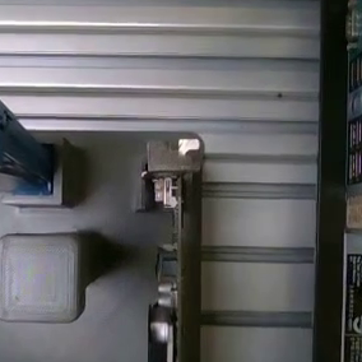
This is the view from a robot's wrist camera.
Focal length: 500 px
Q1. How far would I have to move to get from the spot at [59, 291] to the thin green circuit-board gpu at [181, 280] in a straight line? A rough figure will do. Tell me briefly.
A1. Estimated: 79 mm.

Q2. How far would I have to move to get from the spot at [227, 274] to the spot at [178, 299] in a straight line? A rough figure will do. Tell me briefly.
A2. Estimated: 90 mm.

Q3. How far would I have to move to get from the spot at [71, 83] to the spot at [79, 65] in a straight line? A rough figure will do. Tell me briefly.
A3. Estimated: 13 mm.

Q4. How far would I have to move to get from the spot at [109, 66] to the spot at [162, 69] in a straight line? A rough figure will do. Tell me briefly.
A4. Estimated: 34 mm.

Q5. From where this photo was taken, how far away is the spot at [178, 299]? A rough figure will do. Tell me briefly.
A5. 228 mm or so.

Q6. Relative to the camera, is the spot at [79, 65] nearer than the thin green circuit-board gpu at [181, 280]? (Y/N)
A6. N.

